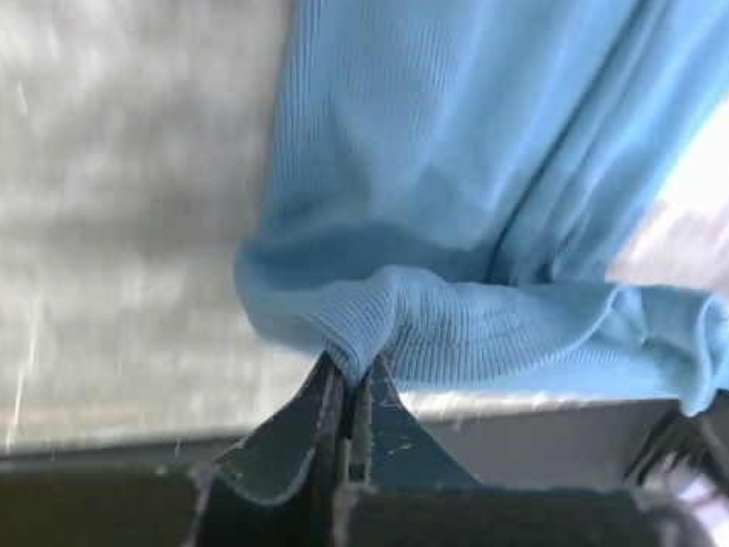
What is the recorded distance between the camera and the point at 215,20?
144mm

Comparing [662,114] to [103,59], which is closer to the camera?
[103,59]

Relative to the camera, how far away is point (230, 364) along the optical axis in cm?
21.1

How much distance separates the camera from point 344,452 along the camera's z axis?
0.282 feet

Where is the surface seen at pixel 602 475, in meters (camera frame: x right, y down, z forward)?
(0.172, 0.146, 0.423)

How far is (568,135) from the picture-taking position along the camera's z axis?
0.21 metres

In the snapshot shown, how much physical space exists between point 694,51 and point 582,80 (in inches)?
1.87

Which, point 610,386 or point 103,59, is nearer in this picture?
point 103,59

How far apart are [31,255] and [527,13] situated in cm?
15.2

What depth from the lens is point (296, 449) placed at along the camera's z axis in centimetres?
8.6

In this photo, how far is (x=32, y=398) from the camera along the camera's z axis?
0.18m

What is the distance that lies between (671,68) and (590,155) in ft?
0.13

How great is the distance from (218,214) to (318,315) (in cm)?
5.5

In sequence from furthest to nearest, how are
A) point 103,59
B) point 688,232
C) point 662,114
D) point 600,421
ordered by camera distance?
point 600,421, point 688,232, point 662,114, point 103,59

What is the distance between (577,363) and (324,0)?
0.12 metres

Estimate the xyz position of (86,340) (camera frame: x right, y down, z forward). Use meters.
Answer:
(-0.083, 0.020, 0.181)

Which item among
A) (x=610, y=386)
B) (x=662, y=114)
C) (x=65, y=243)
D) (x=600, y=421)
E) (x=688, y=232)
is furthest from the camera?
(x=600, y=421)

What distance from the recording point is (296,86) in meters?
0.16

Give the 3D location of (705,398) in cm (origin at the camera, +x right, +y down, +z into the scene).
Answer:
(11.6, 4.3, 19.9)

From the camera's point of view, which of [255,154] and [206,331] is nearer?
[255,154]

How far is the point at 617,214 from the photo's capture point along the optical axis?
23.6 cm

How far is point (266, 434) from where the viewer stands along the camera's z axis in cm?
9.2

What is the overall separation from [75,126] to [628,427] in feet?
1.23
